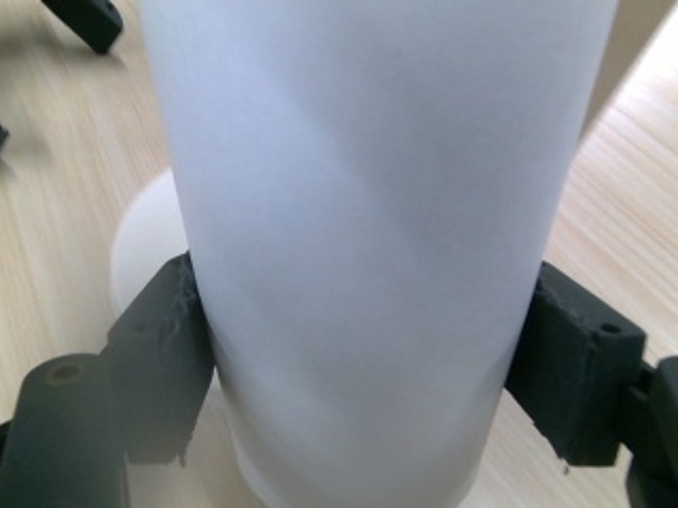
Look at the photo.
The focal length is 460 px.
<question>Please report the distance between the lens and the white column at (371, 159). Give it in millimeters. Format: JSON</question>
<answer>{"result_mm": 46}</answer>
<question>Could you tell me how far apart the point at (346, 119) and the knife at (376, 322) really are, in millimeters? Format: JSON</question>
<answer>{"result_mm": null}</answer>
